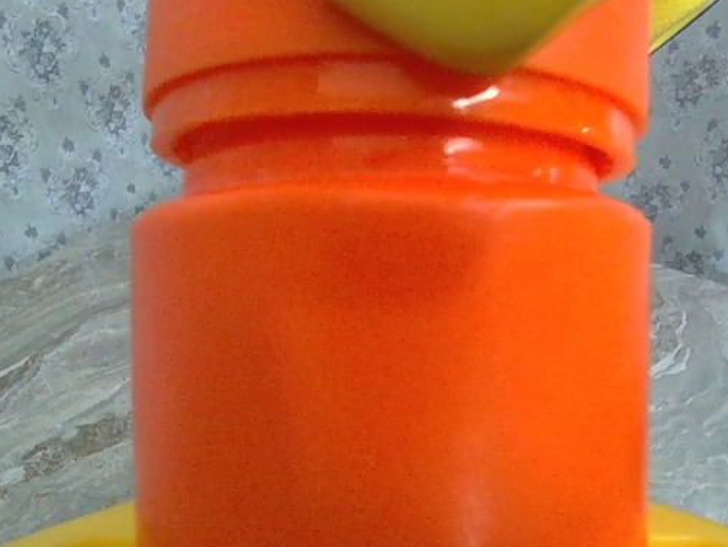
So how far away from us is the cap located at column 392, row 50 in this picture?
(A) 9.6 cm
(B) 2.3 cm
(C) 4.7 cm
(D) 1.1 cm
C
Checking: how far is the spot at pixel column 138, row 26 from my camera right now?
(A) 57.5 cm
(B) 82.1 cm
A
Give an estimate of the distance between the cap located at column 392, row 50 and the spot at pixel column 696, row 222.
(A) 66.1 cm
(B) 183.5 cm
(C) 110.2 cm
A
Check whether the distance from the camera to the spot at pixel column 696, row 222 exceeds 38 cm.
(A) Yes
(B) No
A
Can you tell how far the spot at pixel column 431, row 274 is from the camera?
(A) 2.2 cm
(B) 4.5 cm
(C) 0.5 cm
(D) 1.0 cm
B
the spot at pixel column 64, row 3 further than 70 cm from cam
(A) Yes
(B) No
B
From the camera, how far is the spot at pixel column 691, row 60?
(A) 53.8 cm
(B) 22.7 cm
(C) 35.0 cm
A
